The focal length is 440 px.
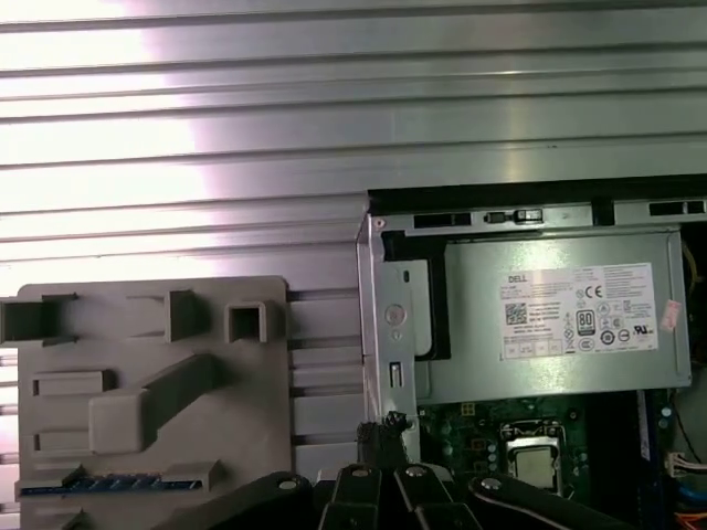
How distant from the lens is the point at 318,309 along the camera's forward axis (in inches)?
14.34

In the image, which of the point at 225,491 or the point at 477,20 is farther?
the point at 477,20

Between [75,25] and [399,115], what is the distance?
28.5 cm

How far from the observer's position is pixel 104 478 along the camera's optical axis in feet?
1.128

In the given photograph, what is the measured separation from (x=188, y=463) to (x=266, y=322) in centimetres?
13.9

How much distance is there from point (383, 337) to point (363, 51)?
280 mm

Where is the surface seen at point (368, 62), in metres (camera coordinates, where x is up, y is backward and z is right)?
(0.178, -0.372, 0.014)

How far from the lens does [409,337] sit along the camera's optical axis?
196 millimetres

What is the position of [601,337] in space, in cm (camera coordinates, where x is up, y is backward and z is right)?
(-3.2, -21.1, 12.1)

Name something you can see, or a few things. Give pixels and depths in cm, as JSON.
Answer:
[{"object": "thin dark blue memory stick", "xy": [112, 484], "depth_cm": 33.4}, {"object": "grey plastic fixture", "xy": [134, 343], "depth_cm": 35.2}]

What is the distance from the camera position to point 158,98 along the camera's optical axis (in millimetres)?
367

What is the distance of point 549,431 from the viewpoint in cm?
34.8

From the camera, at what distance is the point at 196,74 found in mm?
368

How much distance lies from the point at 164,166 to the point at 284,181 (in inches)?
4.00

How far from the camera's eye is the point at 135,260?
36.2 centimetres

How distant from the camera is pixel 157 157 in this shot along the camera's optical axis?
0.365 m

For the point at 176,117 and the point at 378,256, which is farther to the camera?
the point at 176,117

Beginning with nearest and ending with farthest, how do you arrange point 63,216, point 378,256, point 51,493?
point 378,256 → point 51,493 → point 63,216
